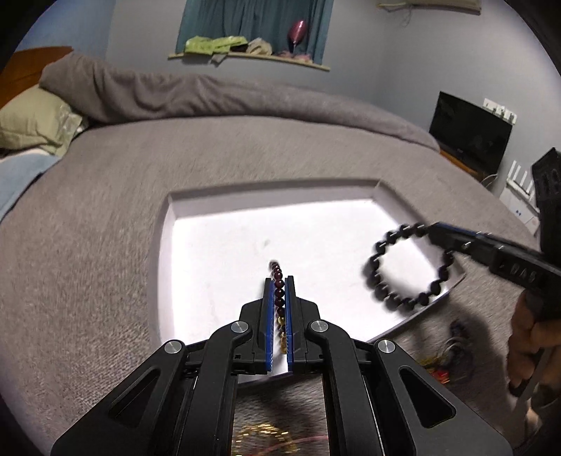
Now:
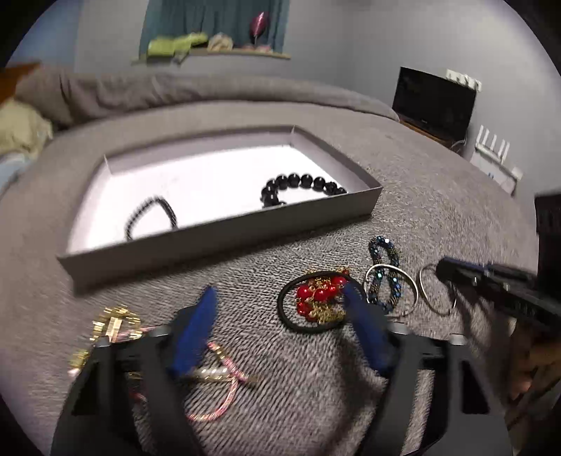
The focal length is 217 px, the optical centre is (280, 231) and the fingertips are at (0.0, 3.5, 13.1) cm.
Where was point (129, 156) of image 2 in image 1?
[197, 199]
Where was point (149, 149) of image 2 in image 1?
[221, 193]
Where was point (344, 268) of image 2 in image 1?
[436, 356]
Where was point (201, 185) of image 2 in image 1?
[301, 255]
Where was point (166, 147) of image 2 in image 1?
[240, 193]
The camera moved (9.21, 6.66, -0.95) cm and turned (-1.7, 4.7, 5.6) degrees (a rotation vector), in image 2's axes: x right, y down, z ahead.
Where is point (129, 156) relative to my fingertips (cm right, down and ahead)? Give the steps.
Match in image 1: (197, 199)
Lens distortion: too large to triangulate
Estimated depth ~ 22.1 cm
Right of the camera ~ -20.0 cm
Down from the camera ~ -9.8 cm
Offset = (right, down, depth) - fingertips = (-20.0, -9.8, 22.1) - (0.0, 3.5, 13.1) = (-20.0, -13.3, 9.0) cm
Would closing now pinch that exact spot? no
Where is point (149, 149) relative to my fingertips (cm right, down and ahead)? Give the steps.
Match in image 1: (221, 193)
Lens distortion: too large to triangulate
Estimated depth ~ 23.1 cm
Right of the camera ~ -17.2 cm
Down from the camera ~ -10.8 cm
Offset = (right, down, depth) - fingertips = (-17.2, -10.8, 23.1) - (0.0, 3.5, 13.1) = (-17.2, -14.3, 10.0) cm
Would closing now pinch that exact spot? no
